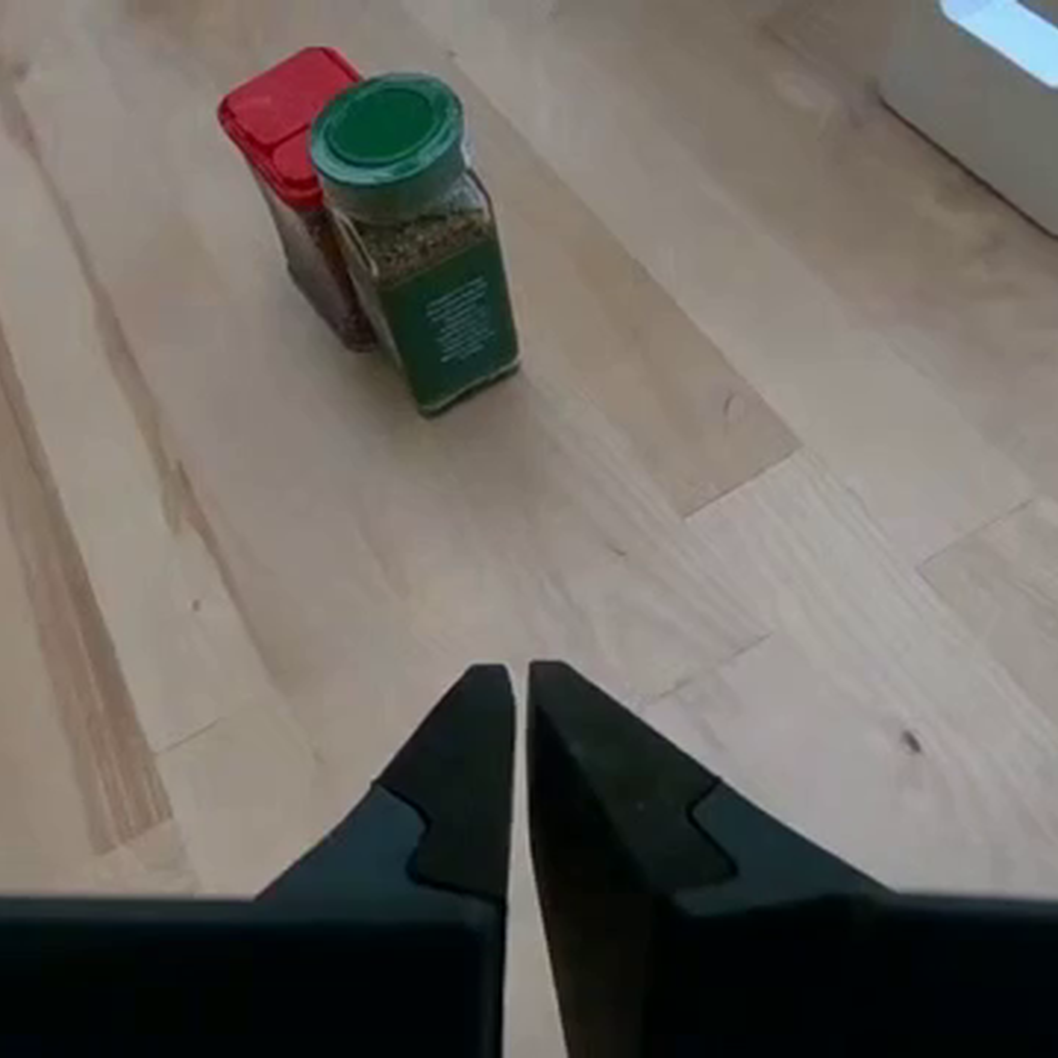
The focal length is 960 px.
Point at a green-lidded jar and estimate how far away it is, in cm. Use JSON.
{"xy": [407, 201], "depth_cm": 26.1}
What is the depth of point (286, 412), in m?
0.361
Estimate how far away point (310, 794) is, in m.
0.291
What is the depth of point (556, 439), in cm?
33.2
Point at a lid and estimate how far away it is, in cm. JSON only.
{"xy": [389, 130], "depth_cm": 26.3}
